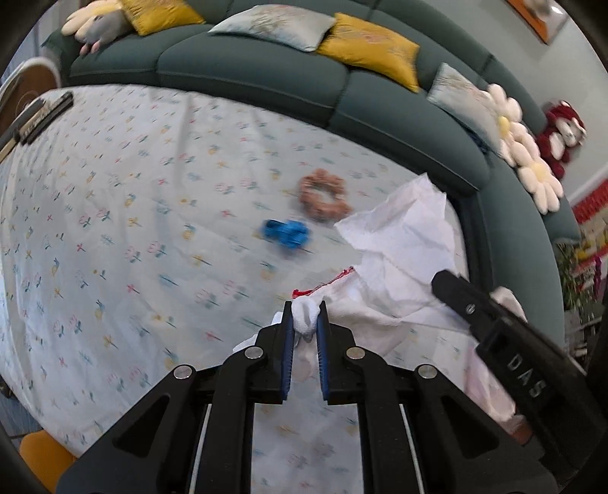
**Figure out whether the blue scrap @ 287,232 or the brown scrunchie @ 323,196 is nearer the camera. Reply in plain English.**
Of the brown scrunchie @ 323,196 and the blue scrap @ 287,232, the shallower in depth is the blue scrap.

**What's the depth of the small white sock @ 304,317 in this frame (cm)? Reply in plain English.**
From the viewpoint of this photo, the small white sock @ 304,317 is 11.6 centimeters away.

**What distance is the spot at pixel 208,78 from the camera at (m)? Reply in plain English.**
The camera is separated from the spot at pixel 208,78 by 0.596 meters.

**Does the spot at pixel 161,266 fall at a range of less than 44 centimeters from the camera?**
Yes

